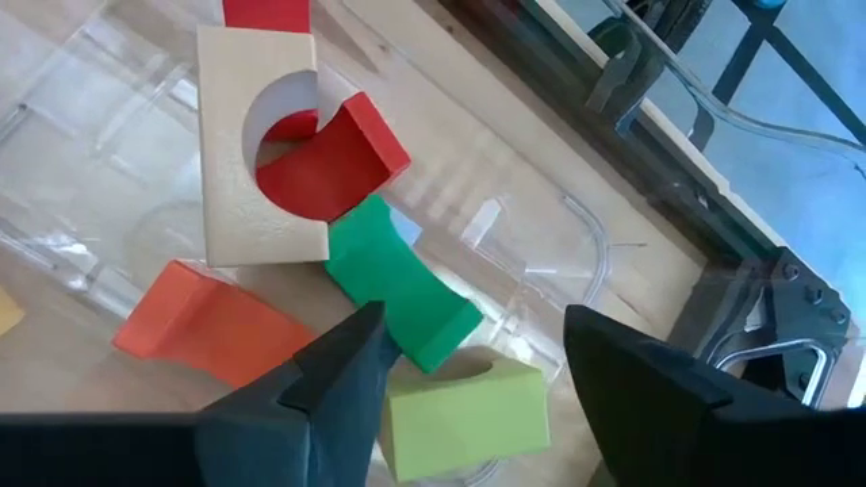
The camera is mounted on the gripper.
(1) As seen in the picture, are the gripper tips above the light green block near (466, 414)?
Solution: Yes
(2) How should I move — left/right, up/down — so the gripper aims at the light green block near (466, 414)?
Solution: Left: 0 cm, then down: 5 cm
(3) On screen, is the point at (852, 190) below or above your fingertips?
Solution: Above
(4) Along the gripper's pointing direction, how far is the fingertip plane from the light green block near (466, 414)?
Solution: 3 cm
